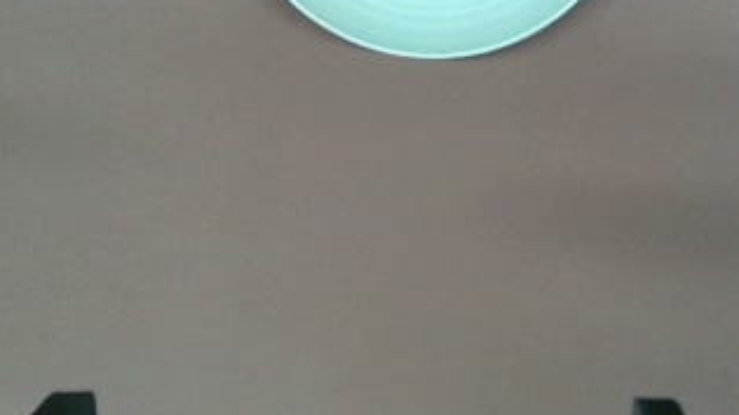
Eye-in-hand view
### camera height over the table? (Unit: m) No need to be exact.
0.52 m

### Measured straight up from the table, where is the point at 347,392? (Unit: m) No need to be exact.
0.00 m

